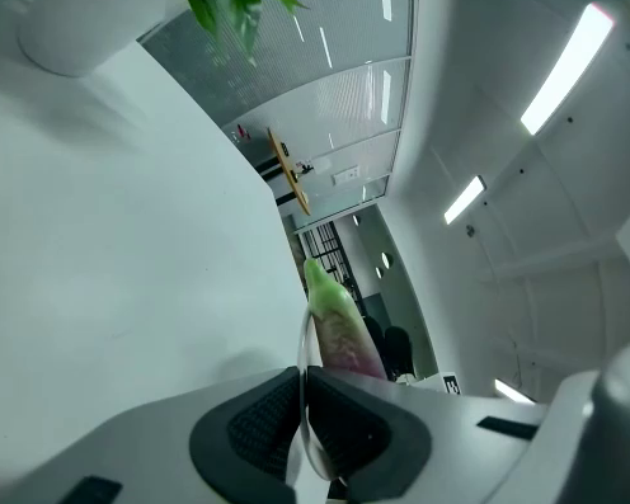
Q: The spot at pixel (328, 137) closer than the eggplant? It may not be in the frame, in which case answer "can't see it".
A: No
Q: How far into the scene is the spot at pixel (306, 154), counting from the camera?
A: 2.40 m
